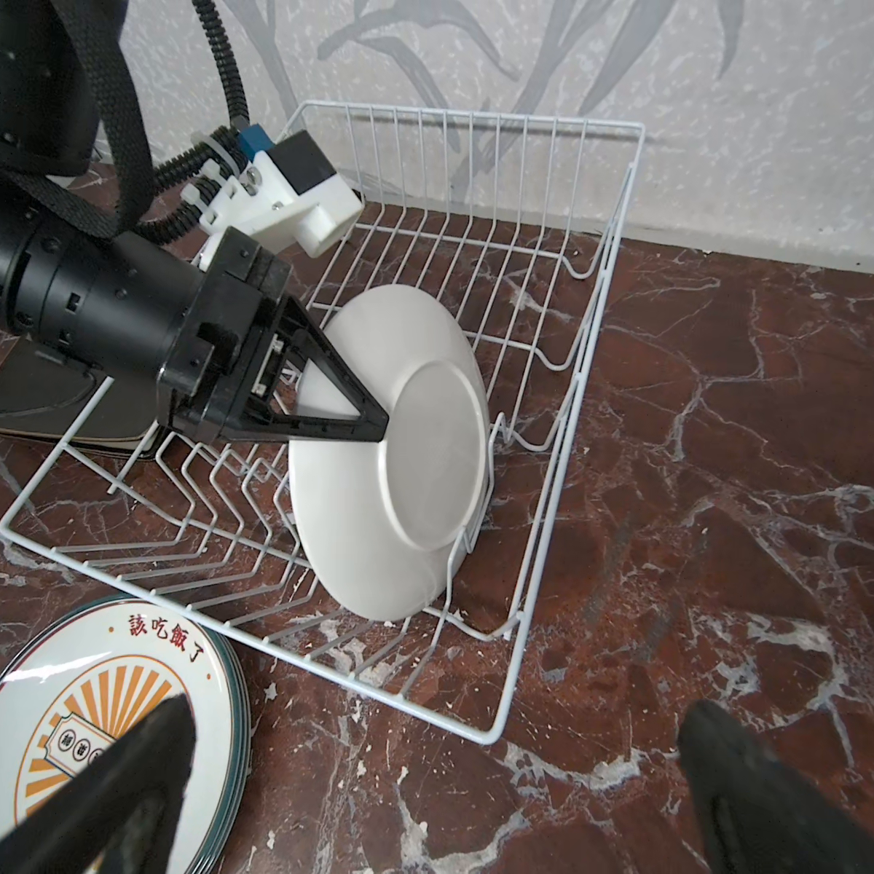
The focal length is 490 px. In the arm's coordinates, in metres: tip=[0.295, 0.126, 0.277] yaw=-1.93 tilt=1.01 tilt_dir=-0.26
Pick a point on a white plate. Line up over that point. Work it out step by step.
White plate: pixel (392, 483)
Where the gripper would land: (474, 738)
Error right in the picture: about -0.038 m
Error up in the picture: about 0.114 m
Picture right, in the arm's axes = (cos(yaw), sin(yaw)) = (cos(-1.93), sin(-1.93)) = (-0.352, -0.936)
Picture up, in the arm's axes = (-sin(yaw), cos(yaw)) = (0.936, -0.352)
Move = error right * picture right + error up * picture up = -0.038 * (-0.352, -0.936) + 0.114 * (0.936, -0.352) = (0.120, -0.005) m
New position = tip + move = (0.295, 0.126) + (0.120, -0.005) = (0.415, 0.121) m
Length of the move = sqrt(0.120^2 + (-0.005)^2) = 0.120 m
Lined up before the move (within 0.02 m)? 0.120 >= 0.02, so no
